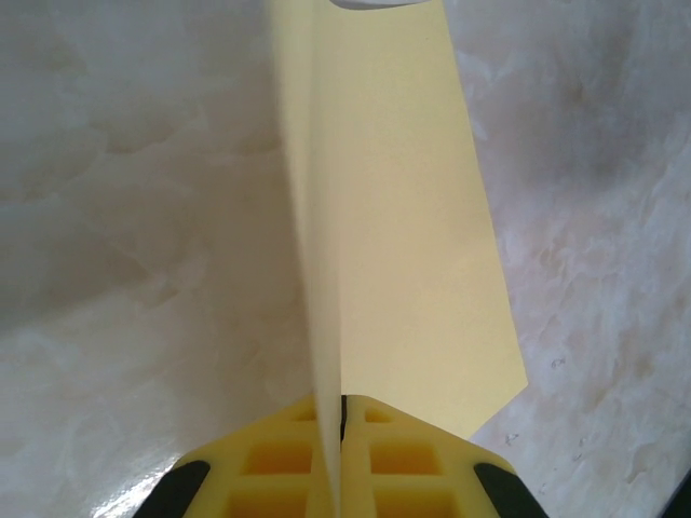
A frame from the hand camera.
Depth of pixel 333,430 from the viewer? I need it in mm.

74mm from the camera.

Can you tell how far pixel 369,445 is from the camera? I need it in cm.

The camera is 7cm from pixel 369,445.

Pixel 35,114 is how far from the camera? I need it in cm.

It's roughly 11cm from the lens.

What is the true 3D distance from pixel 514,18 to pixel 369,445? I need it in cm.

It comes to 21cm.

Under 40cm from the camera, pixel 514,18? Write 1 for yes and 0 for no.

1

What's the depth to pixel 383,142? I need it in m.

Somewhere near 0.17m.

